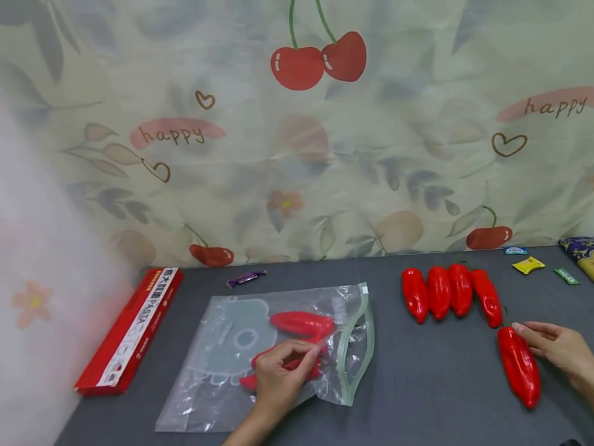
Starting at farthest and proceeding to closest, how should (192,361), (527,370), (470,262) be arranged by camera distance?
(470,262) → (192,361) → (527,370)

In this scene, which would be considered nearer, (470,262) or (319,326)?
(319,326)

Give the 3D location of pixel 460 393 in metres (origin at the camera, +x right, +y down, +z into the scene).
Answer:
(0.244, 0.281, 0.439)

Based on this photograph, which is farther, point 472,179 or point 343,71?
point 472,179

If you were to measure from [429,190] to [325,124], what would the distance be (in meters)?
0.255

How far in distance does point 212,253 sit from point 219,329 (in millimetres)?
203

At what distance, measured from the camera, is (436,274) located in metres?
0.598

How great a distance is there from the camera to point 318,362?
447 millimetres

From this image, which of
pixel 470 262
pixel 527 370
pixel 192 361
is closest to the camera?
pixel 527 370

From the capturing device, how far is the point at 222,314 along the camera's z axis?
62.1 centimetres

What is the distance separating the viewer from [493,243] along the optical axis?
2.209 feet

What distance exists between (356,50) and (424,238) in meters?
0.446

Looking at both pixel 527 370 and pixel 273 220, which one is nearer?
pixel 527 370

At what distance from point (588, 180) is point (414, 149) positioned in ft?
1.216

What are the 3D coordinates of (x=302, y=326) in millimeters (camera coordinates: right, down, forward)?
(10, 204, 549)

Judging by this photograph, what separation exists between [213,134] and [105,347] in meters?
0.443

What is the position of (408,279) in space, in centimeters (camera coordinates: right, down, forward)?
(22.7, 12.6, 60.6)

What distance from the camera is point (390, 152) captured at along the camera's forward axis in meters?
0.541

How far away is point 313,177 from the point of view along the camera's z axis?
0.578 metres

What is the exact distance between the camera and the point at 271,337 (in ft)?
1.851

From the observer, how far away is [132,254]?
0.725 m

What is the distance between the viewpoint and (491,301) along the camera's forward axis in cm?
52.9

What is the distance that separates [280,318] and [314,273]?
145 millimetres
